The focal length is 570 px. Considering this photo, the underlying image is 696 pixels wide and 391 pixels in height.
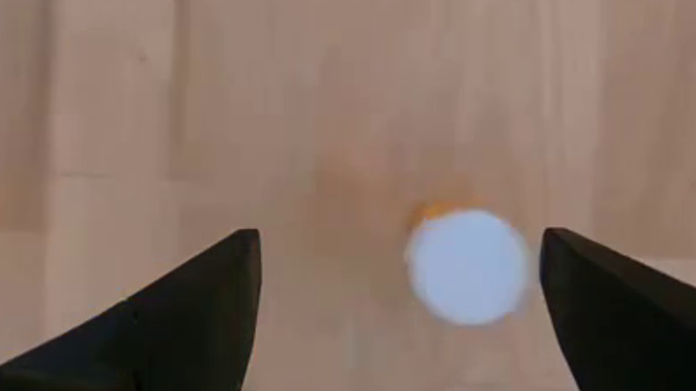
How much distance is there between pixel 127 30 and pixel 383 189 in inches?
4.10

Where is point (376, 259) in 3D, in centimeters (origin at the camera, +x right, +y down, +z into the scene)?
(0.9, 2.1, 19.3)

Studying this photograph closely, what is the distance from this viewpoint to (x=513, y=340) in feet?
0.63

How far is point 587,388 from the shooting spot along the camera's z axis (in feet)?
0.30

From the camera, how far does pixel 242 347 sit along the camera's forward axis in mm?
94

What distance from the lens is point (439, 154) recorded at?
0.619 feet

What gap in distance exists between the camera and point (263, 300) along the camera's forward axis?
0.20m

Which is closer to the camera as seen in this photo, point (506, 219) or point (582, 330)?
point (582, 330)

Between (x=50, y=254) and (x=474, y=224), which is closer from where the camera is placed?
(x=474, y=224)

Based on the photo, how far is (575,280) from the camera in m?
0.09

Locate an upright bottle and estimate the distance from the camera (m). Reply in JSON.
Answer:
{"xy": [466, 265], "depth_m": 0.130}

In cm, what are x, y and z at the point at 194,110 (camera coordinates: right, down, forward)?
(-5.3, -2.9, 19.3)

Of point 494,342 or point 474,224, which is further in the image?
point 494,342

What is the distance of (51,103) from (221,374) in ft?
0.50

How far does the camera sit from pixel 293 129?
0.19 m

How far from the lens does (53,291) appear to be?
201 mm

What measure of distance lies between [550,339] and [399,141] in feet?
0.27

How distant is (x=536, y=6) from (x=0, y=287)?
209 millimetres
